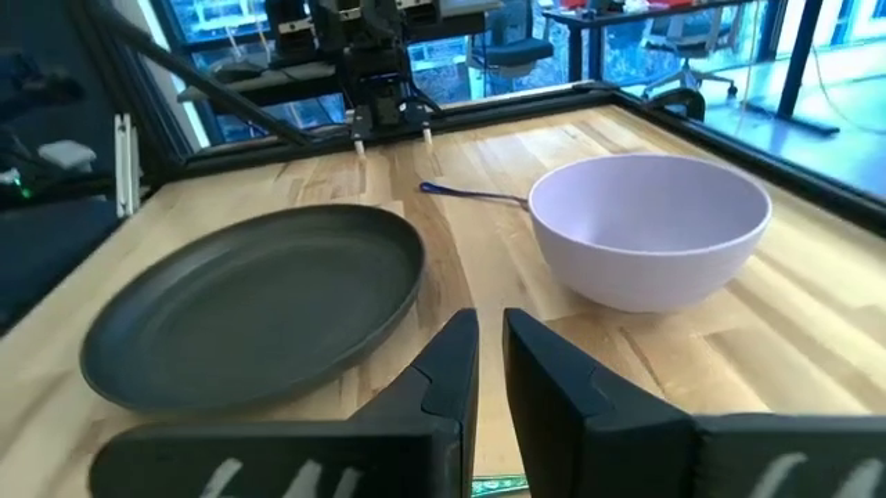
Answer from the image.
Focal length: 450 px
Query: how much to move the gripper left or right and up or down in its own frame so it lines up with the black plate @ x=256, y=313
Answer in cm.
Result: left by 16.6 cm and down by 11.7 cm
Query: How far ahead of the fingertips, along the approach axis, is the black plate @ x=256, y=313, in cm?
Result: 21.9 cm
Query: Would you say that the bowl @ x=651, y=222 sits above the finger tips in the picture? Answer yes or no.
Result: yes
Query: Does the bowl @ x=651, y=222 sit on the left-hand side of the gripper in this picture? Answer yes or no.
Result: no
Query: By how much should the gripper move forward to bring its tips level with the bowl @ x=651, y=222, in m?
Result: 0.247 m
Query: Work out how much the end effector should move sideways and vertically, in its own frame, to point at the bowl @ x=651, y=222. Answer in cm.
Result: right by 14.9 cm and down by 4.9 cm
